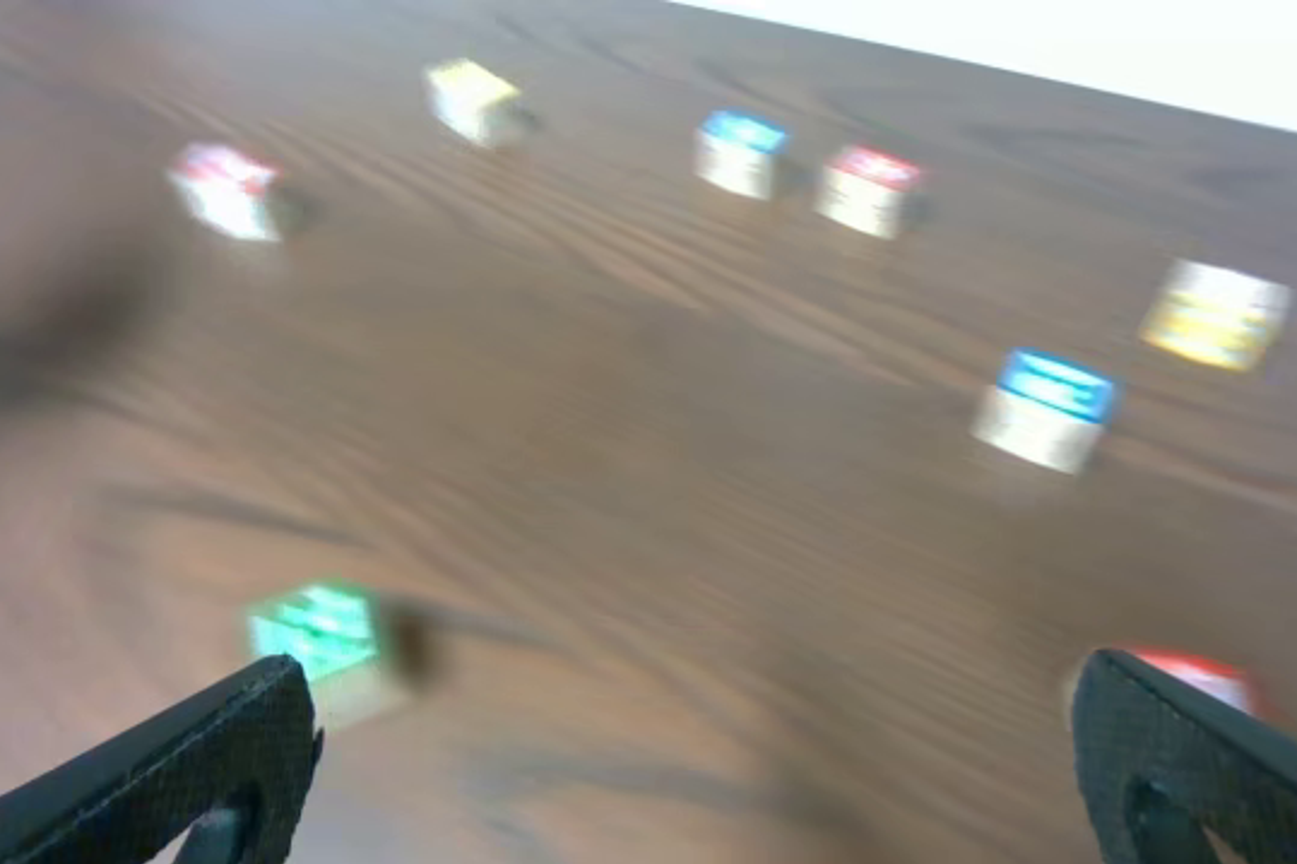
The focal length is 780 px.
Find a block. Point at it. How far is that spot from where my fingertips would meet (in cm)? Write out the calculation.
Where the fingertips would meet: at (679, 716), depth ≈ 9.5 cm
Block: at (1050, 405), depth ≈ 29.7 cm
Forward = object depth − fingertip depth = 29.7 − 9.5 = 20.2 cm
Right of the fingertips ≈ 14.1 cm
Down from the fingertips ≈ -4.4 cm
Total distance = √(forward² + right² + down²) = √(20.2² + 14.1² + (-4.4)²) = 25.0 cm
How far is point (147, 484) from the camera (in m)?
0.315
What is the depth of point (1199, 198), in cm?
44.2
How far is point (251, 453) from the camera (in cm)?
32.5
